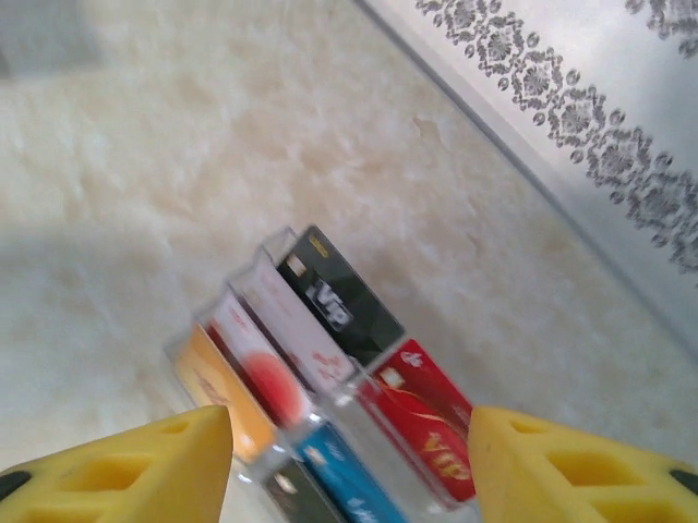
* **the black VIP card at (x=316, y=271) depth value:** 25.7 cm
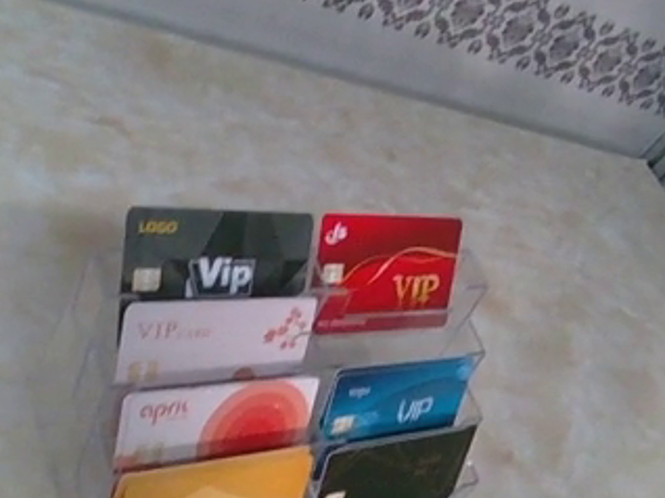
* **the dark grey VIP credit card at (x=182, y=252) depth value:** 31.8 cm
